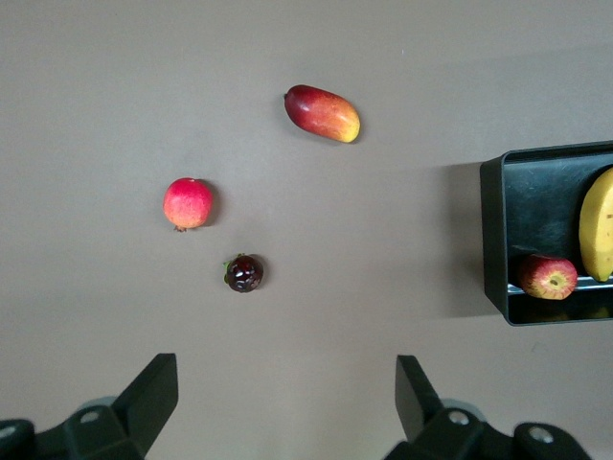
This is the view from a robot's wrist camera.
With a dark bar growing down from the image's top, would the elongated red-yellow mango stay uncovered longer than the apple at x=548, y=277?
No
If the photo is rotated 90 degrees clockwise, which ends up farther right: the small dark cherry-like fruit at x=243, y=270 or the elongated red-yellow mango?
The elongated red-yellow mango
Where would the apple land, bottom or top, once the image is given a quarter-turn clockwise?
Bottom
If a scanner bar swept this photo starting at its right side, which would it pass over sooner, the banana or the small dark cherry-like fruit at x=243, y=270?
The banana
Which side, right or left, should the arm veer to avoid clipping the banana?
Left
